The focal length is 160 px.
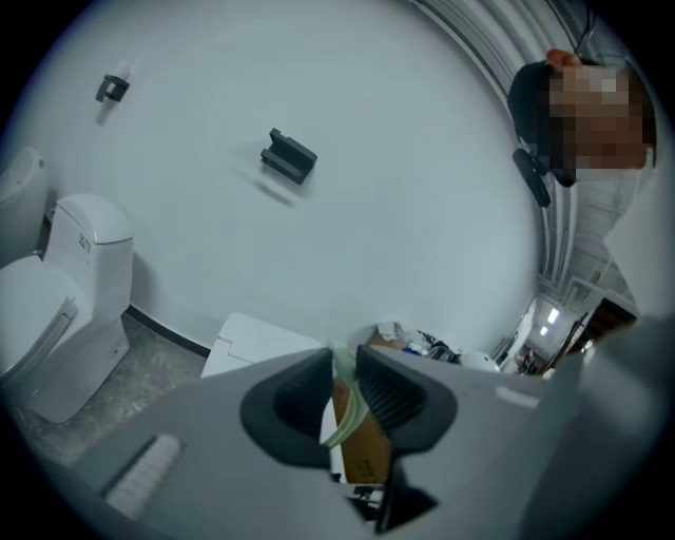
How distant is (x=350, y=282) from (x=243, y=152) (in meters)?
0.691

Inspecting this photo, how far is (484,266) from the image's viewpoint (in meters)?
0.972

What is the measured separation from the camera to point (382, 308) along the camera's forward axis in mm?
836

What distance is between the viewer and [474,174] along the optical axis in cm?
67.9

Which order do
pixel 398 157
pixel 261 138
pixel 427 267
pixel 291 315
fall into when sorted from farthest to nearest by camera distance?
1. pixel 427 267
2. pixel 291 315
3. pixel 398 157
4. pixel 261 138

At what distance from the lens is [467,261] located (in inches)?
34.87

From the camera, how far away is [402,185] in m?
0.617

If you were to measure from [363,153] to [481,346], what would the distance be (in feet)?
8.431

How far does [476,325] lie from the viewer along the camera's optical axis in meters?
1.276

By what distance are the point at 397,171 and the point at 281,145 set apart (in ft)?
1.529

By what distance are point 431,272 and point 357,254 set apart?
474 mm

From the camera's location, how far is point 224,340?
1.336 feet

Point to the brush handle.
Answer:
[352, 406]

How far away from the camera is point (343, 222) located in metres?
0.622

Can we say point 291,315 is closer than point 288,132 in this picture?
No

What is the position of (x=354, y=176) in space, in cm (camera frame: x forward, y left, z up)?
(56.6, -4.9, 36.9)

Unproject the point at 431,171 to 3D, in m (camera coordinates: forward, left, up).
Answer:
(0.620, -0.424, 0.471)

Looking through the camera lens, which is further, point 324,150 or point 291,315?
point 291,315
